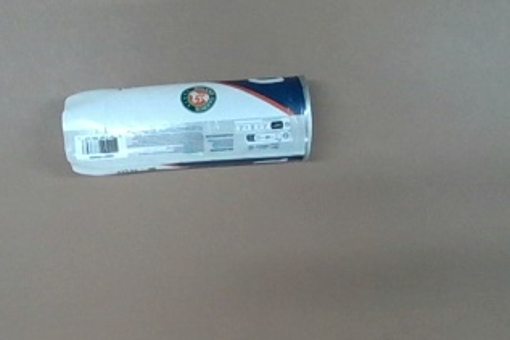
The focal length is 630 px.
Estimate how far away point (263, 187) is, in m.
0.605
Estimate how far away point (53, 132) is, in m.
0.595
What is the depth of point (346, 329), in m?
0.629
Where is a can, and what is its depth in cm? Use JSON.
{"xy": [255, 120], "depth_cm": 52.3}
